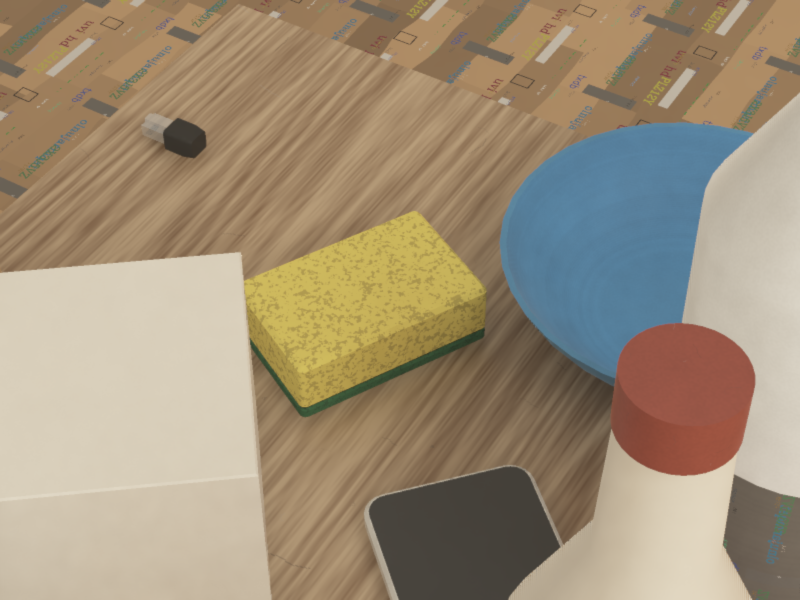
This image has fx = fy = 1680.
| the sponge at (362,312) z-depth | 74.8 cm |
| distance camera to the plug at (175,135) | 86.3 cm |
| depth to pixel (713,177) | 50.9 cm |
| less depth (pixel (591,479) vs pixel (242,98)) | pixel (591,479) |
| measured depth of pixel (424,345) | 76.0 cm |
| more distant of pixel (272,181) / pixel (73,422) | pixel (272,181) |
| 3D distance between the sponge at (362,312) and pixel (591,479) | 12.5 cm |
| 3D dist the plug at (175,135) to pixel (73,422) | 27.3 cm |
